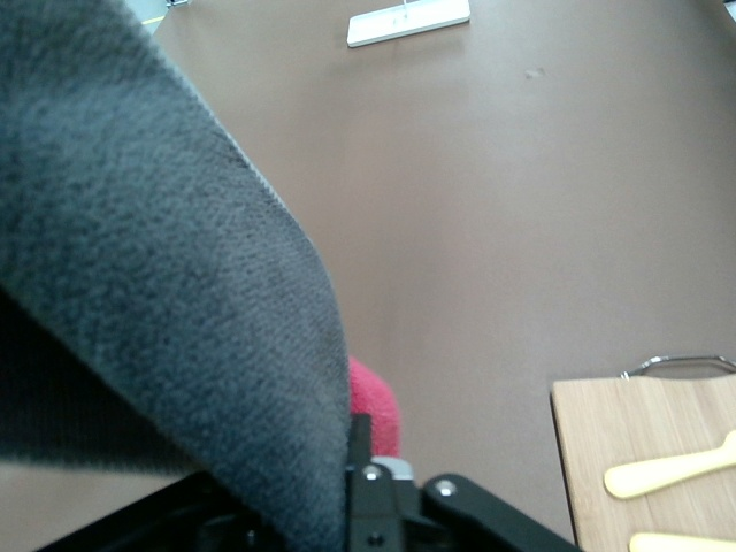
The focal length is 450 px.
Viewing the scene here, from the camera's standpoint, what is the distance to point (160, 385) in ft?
0.262

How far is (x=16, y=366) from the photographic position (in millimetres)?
102

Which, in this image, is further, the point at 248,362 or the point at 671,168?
the point at 671,168

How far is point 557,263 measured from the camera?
0.489m

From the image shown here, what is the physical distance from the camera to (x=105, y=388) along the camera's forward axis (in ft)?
0.351

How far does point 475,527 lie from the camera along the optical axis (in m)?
0.096

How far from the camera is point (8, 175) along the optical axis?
0.225 feet

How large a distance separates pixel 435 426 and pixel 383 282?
7.07 inches

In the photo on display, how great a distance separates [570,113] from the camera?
616 mm

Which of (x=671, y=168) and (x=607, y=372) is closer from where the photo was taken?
(x=607, y=372)

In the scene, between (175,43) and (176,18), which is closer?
(175,43)

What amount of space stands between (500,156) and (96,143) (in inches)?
23.06

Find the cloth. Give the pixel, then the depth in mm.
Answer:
(138,230), 79 mm

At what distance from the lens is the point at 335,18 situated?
0.938 meters

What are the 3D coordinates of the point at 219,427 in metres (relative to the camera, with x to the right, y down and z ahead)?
(-0.029, 0.029, 0.086)

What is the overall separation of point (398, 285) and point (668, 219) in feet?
1.010

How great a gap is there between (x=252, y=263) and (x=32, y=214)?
0.144 ft

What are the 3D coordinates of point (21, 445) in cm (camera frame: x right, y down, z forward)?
(-8.2, 4.0, 10.4)
